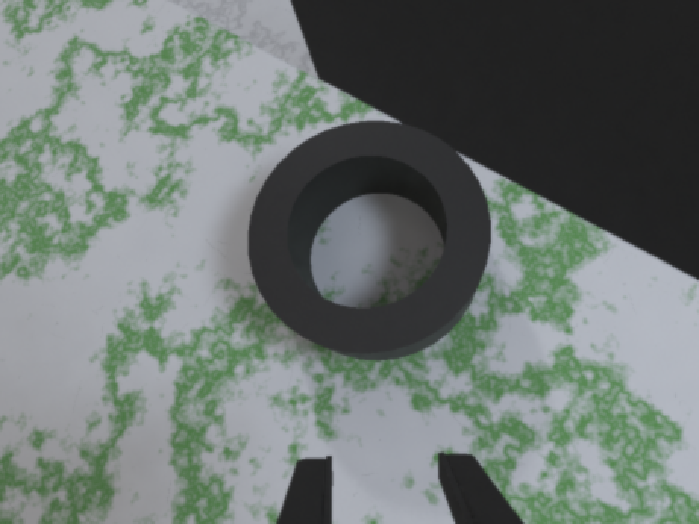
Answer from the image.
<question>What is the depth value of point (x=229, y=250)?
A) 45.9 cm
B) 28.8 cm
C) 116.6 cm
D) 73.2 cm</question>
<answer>B) 28.8 cm</answer>
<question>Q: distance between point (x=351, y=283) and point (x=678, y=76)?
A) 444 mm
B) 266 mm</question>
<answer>A) 444 mm</answer>
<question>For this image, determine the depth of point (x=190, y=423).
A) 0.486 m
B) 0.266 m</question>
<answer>B) 0.266 m</answer>
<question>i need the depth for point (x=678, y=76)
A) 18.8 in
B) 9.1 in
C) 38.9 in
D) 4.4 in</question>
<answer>A) 18.8 in</answer>
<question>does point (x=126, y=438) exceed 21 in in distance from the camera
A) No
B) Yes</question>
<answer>A) No</answer>
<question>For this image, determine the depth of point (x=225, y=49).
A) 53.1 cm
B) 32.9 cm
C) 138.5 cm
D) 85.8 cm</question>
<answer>B) 32.9 cm</answer>
